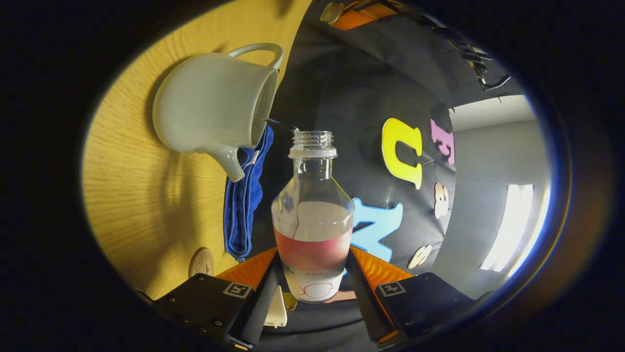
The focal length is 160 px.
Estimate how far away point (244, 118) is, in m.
0.061
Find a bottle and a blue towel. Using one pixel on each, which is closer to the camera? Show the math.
Bottle: pixel (311, 206), depth: about 9.0 cm
Blue towel: pixel (244, 191), depth: about 26.5 cm
Depths: 9.0 < 26.5
Closer: bottle
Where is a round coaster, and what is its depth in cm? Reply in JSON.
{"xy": [202, 264], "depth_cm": 13.9}
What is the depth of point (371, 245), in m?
0.583
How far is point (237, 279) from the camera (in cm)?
7.2
